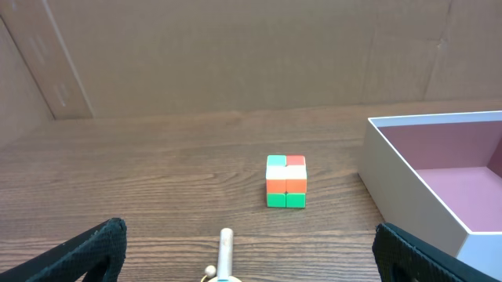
Operator: Along the gripper's pointing direction, would the colour cube @ 286,167 lie beyond a 40 cm advance? Answer yes or no.
Robot: No.
Operator: Is the closest approach of the TCP's axis to the colour cube @ 286,167 within 5 cm? Answer yes or no.
Robot: No.
